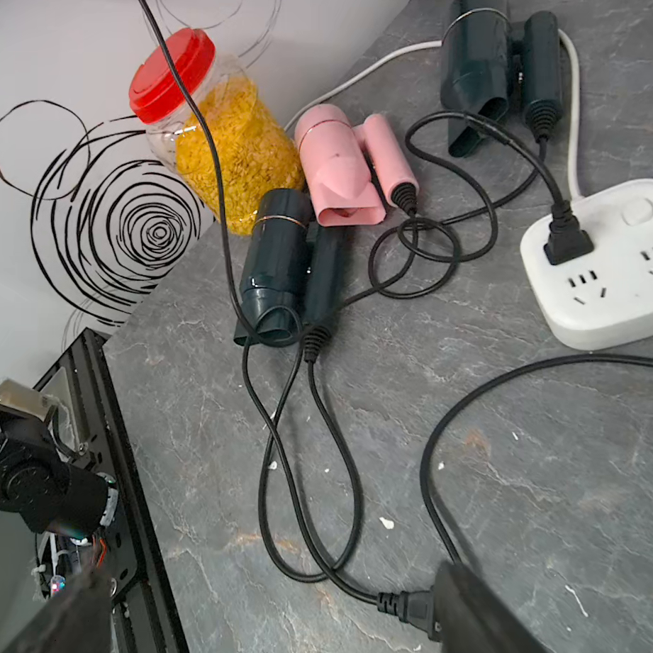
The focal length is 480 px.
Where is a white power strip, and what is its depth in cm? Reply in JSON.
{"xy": [649, 281], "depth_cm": 29.0}
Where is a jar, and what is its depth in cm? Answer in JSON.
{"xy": [261, 164], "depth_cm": 54.6}
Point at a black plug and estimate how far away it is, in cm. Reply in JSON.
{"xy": [568, 240], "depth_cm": 31.7}
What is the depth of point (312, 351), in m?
0.435
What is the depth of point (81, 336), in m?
0.752
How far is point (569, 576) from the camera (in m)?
0.267
